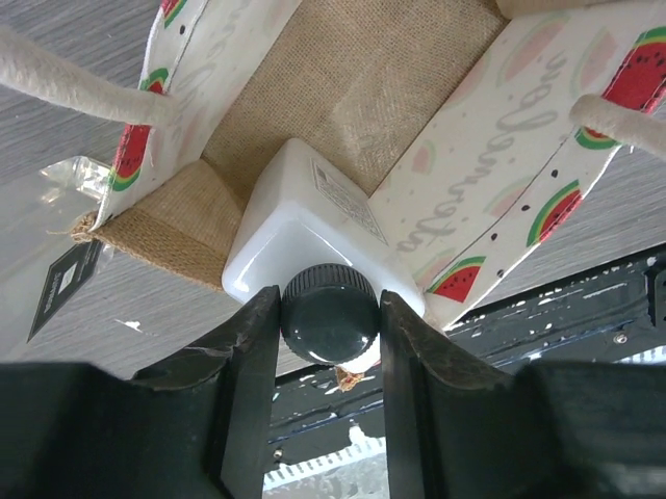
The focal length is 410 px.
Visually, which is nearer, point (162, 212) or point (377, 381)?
point (162, 212)

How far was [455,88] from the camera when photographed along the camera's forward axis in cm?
28.0

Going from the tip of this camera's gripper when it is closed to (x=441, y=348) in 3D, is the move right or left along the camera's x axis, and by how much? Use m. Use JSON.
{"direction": "right", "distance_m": 0.027}

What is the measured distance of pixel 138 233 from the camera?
0.16 metres

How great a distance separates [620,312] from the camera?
0.38 meters

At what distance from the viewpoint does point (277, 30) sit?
9.95 inches

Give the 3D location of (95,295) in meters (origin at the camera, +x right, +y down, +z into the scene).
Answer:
(-0.192, 0.035, 0.327)

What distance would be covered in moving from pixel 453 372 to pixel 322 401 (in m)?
0.34

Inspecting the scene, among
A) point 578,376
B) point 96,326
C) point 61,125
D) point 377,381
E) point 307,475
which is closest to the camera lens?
point 578,376

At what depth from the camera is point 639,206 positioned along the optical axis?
336mm

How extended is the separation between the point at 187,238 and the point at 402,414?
12.5cm

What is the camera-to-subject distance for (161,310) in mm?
338

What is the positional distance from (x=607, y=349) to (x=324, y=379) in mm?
276

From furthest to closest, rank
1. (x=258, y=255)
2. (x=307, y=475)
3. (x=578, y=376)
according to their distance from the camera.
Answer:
(x=307, y=475) > (x=258, y=255) > (x=578, y=376)

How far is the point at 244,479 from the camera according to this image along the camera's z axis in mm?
86

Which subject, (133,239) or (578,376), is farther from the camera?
(133,239)

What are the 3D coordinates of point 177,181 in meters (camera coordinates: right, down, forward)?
(-0.083, -0.038, 0.218)

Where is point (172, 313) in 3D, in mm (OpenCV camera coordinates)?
(-134, 51, 340)

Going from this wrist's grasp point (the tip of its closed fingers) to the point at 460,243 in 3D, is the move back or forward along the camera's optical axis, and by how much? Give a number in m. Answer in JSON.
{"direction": "forward", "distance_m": 0.054}

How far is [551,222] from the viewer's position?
166 mm

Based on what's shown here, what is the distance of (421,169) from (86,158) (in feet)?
0.76

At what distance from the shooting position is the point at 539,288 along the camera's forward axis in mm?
362

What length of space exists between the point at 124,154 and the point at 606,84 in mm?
197

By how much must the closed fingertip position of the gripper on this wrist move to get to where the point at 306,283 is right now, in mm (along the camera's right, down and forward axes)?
(-7, -6, -8)

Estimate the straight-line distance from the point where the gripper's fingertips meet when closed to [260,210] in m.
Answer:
0.05

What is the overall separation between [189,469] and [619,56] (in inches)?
8.44

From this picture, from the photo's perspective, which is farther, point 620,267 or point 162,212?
point 620,267
